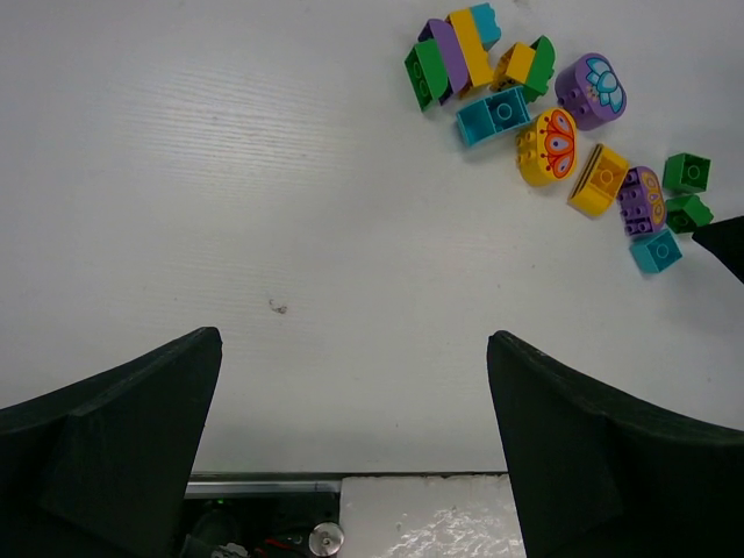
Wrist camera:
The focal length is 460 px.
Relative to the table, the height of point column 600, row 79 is 3.1 cm.
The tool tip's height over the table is 23.8 cm.
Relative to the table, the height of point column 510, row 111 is 4.0 cm.
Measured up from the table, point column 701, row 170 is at 1.8 cm.
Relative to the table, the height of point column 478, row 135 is 2.2 cm.
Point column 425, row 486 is 0.0 cm above the table.
